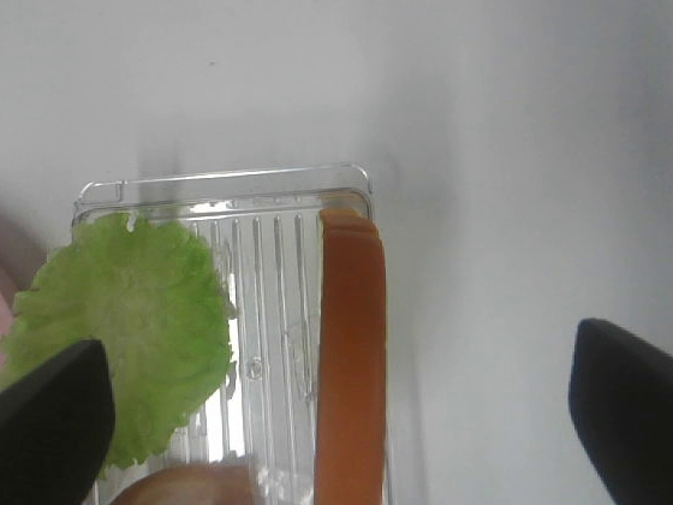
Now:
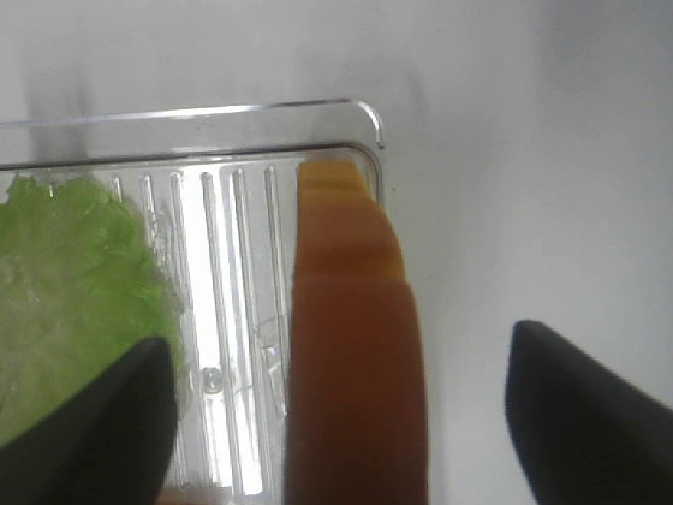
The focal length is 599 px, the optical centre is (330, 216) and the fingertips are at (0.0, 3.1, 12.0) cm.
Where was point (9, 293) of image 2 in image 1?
[125, 295]
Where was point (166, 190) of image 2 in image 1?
[228, 230]
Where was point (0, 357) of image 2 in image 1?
[115, 340]
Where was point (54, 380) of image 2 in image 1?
[146, 361]
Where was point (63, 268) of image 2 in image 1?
[158, 282]
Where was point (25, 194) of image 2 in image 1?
[141, 228]
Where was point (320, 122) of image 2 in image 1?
[332, 179]
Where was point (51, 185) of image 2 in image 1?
[153, 225]
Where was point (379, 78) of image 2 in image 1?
[371, 158]
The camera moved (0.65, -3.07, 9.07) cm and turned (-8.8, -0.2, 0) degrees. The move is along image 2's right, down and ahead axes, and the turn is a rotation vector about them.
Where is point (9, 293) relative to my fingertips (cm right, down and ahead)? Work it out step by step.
Same point in image 1: (125, 295)
Lens distortion: small
Corrected for the turn = (125, 295) rotated by (8.8, 0.2, 0) degrees = (129, 203)
Disparity in x = 129 − 9 = 120 px
Pixels from centre = 129 − 330 = -201 px
Depth = (focal length × move right − pixels from centre × move ahead) ÷ disparity = (599 × 0.65 − (-201) × 9.07) ÷ 120 = (389.35 − (-1823.07)) ÷ 120 = 2212.42 ÷ 120 = 18.4 cm
Right of the camera = (x − centre x) × depth ÷ focal length = (9 − 330) × 18.4 ÷ 599 = -9.9 cm
Down from the camera = (y − centre y) × depth ÷ focal length = (293 − 216) × 18.4 ÷ 599 = 2.4 cm
From the fingertips = (right, down, depth) − fingertips = (-9.9, 2.4, 18.4) − (0.0, 3.1, 12.0) = (-9.9, -0.7, 6.4) cm
Between the fingers? no
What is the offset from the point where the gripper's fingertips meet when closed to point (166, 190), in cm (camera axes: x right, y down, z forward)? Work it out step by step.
Same point in image 1: (228, 230)
Lens distortion: small
Corrected for the turn = (228, 230) rotated by (8.8, 0.2, 0) degrees = (229, 138)
Disparity in x = 229 − 166 = 63 px
Pixels from centre = 229 − 330 = -101 px
Depth = (focal length × move right − pixels from centre × move ahead) ÷ disparity = (599 × 0.65 − (-101) × 9.07) ÷ 63 = (389.35 − (-916.07)) ÷ 63 = 1305.42 ÷ 63 = 20.7 cm
Right of the camera = (x − centre x) × depth ÷ focal length = (166 − 330) × 20.7 ÷ 599 = -5.7 cm
Down from the camera = (y − centre y) × depth ÷ focal length = (190 − 216) × 20.7 ÷ 599 = -0.9 cm
From the fingertips = (right, down, depth) − fingertips = (-5.7, -0.9, 20.7) − (0.0, 3.1, 12.0) = (-5.7, -4.0, 8.7) cm
Between the fingers? no
